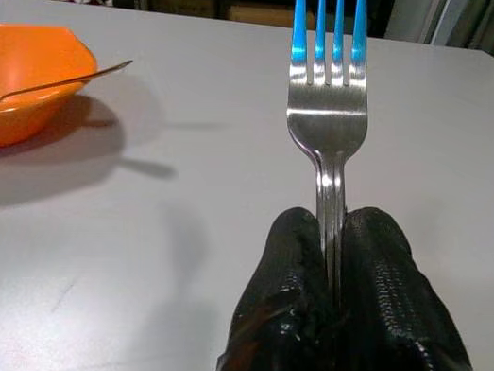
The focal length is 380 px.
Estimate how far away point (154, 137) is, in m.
0.354
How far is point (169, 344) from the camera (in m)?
0.204
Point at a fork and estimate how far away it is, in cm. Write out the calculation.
Pixel: (326, 112)
Edge pixels: (297, 143), (361, 143)
Span in pixels = 361 - 297 = 64 px
Actual span ≈ 1.9 cm
Distance = focal length * actual span / span in pixels = 380 * 1.9 / 64 = 11.3 cm
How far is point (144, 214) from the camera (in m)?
0.277
